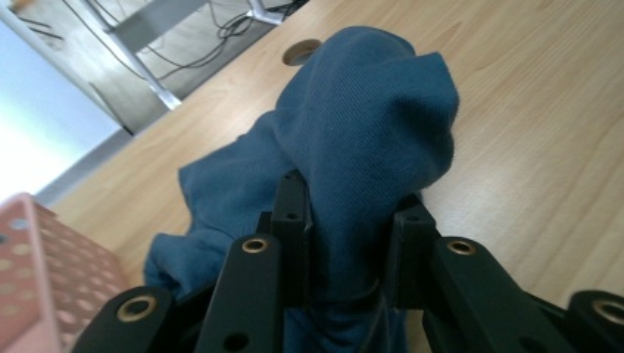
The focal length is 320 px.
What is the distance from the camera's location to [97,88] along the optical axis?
6.878 ft

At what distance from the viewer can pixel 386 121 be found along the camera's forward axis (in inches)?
3.24

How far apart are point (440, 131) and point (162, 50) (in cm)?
240.9

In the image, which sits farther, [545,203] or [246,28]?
[246,28]

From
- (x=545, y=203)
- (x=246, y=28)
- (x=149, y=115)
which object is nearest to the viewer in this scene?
(x=545, y=203)

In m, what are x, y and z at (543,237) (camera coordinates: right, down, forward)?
(0.128, 0.034, 0.175)

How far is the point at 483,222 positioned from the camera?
0.624 ft

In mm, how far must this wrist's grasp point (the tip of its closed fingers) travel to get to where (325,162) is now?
31

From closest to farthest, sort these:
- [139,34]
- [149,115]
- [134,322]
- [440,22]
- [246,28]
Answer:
[134,322], [440,22], [139,34], [149,115], [246,28]

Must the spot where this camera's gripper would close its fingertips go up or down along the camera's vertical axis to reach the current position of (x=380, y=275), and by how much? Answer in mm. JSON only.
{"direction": "down", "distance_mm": 21}

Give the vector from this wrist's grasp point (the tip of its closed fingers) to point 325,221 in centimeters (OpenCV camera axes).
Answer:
(-0.6, 0.4, -2.8)

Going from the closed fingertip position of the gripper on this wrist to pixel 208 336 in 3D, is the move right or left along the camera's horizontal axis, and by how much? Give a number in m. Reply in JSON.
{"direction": "left", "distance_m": 0.025}

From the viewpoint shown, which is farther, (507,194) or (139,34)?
(139,34)

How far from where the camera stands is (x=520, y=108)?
22.8cm

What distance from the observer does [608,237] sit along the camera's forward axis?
16.5 cm

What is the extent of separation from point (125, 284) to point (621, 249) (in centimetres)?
31.8

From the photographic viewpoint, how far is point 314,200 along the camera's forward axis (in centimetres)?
8.8

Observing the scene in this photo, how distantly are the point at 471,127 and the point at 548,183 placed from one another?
0.063m

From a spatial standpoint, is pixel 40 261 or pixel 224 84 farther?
pixel 224 84

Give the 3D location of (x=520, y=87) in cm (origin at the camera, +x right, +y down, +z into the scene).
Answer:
(15.7, -6.7, 23.9)

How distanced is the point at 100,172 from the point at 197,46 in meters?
1.872

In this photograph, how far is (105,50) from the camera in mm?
2498

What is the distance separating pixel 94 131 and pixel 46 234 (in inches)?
61.45

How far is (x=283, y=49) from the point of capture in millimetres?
387

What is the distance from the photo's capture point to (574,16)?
0.263m

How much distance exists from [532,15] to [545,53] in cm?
5.5

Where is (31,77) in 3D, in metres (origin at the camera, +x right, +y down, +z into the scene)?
(-1.111, -0.395, 1.257)
